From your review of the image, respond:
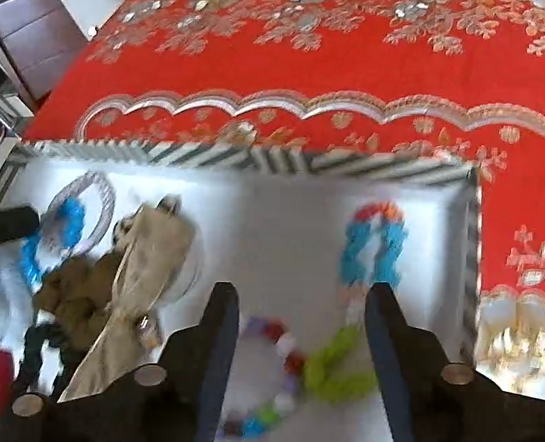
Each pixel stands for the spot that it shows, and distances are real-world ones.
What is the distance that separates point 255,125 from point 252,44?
0.09m

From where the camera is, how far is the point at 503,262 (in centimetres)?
17.7

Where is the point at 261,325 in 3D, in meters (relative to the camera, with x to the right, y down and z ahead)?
(-0.006, 0.050, 0.196)

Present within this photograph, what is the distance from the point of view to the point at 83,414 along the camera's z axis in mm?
75

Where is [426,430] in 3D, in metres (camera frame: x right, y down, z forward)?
(0.029, 0.041, 0.071)

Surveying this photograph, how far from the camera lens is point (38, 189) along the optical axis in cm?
30.0

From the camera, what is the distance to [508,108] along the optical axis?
0.701 ft

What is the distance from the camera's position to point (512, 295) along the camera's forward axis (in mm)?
168

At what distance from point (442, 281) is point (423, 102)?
0.375 ft

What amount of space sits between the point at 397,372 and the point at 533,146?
0.18 metres

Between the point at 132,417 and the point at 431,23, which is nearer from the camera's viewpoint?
the point at 132,417

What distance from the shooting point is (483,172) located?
201mm

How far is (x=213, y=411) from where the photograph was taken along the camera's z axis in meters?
0.09

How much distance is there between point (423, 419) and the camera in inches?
2.87

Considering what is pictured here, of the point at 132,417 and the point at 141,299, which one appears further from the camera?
the point at 141,299

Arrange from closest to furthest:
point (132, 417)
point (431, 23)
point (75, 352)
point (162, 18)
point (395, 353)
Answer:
1. point (132, 417)
2. point (395, 353)
3. point (75, 352)
4. point (431, 23)
5. point (162, 18)

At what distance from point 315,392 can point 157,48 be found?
324mm
